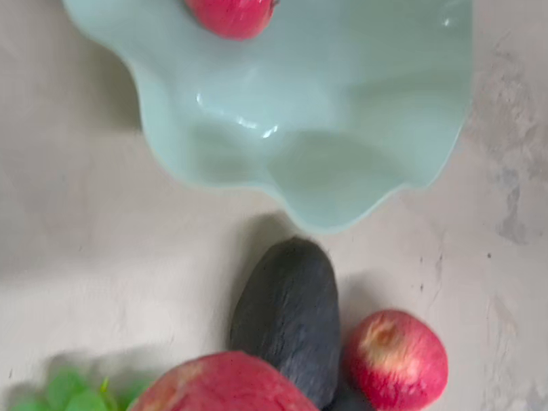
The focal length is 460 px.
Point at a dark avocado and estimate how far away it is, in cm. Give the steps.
Location: (284, 328)
Edge pixels: (248, 279), (340, 341)
Size in the image = sqrt((340 - 248)^2 + (341 - 279)^2) = 111 px
Real size: about 5.4 cm
Distance from the camera = focal length * real size / size in the image = 460 * 5.4 / 111 = 22.4 cm
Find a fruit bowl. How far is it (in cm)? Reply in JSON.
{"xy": [320, 113], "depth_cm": 29.2}
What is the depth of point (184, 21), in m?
0.261
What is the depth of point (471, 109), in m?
0.348
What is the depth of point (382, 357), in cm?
24.5
